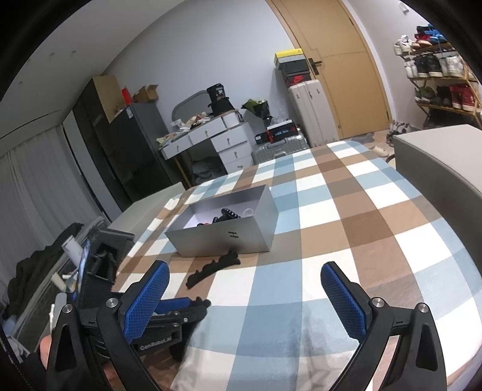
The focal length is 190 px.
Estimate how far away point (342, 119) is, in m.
1.788
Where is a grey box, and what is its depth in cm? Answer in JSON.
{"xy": [246, 235], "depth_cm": 25.9}
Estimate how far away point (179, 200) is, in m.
0.692
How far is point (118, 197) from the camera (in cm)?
245.4
